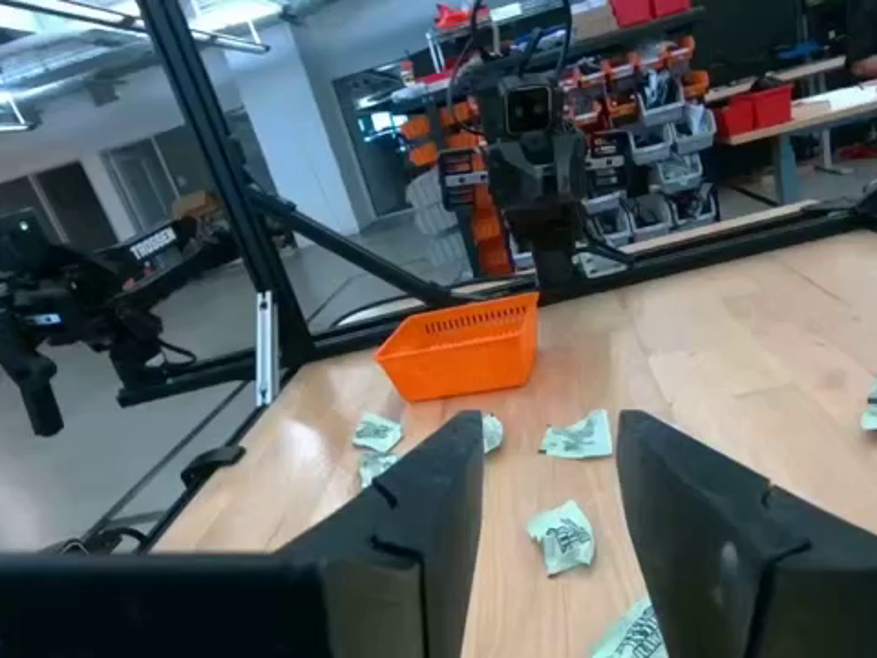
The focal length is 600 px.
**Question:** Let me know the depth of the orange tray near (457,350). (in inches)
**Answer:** 21

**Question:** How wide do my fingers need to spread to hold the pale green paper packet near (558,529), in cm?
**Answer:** 3

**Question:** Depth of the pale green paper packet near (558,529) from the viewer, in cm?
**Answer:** 35

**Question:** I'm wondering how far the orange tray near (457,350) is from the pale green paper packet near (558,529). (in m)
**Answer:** 0.22

